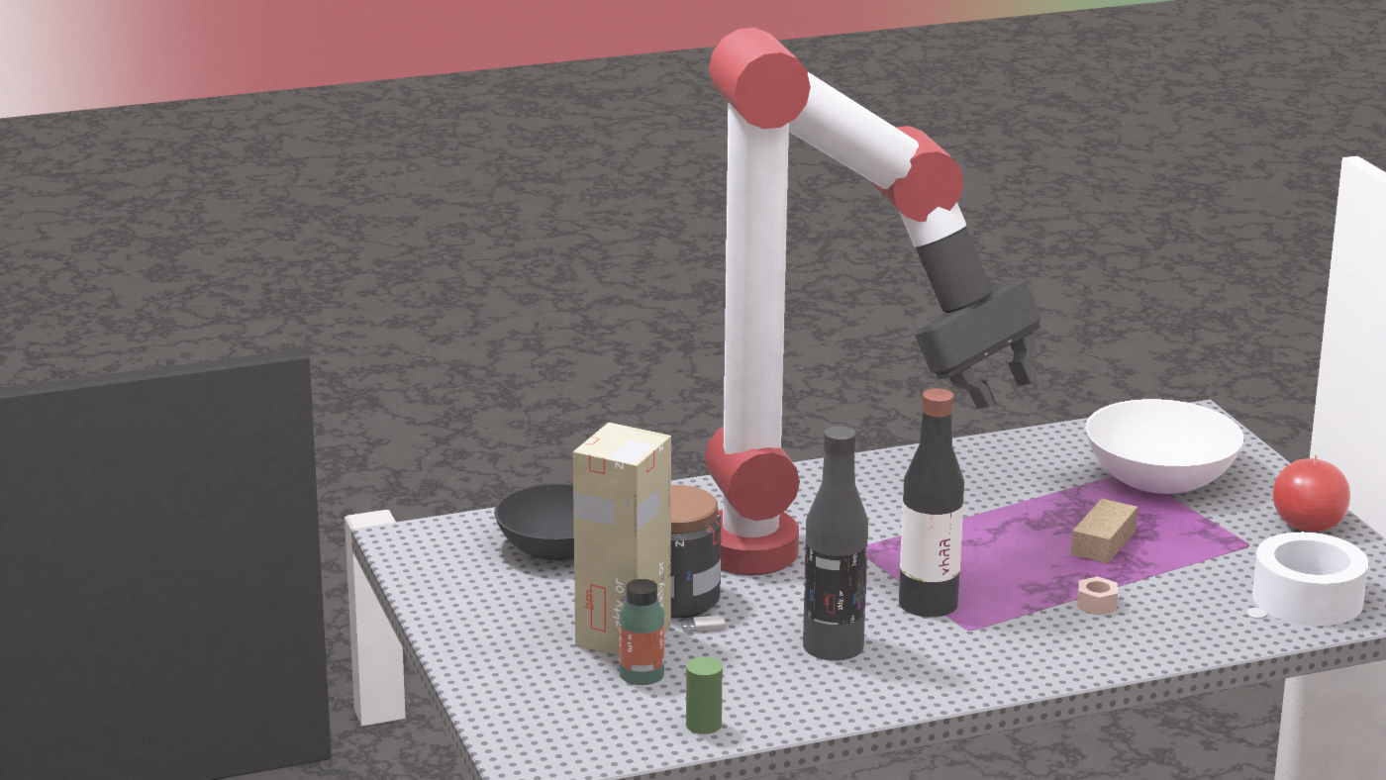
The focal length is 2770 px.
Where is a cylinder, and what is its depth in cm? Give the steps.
Pixel: (704, 695)
Opposite edges: (704, 657), (704, 733)
Size in the image = 733 - 657 = 76 px
Actual size ≈ 7.2 cm
Depth = focal length × actual size / size in the image = 2770 × 7.2 / 76 = 262.4 cm
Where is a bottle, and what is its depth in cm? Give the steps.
Pixel: (642, 634)
Opposite edges: (641, 579), (641, 684)
Size in the image = 684 - 579 = 105 px
Actual size ≈ 10.3 cm
Depth = focal length × actual size / size in the image = 2770 × 10.3 / 105 = 271.7 cm
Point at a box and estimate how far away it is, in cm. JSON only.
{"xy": [1104, 531], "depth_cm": 288.4}
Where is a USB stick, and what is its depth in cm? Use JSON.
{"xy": [704, 624], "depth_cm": 274.1}
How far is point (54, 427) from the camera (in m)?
3.87
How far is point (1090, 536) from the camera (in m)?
2.88
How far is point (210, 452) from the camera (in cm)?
396.4
